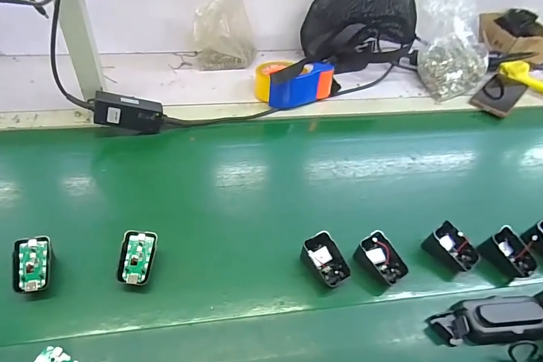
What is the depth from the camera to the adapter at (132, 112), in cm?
59.8
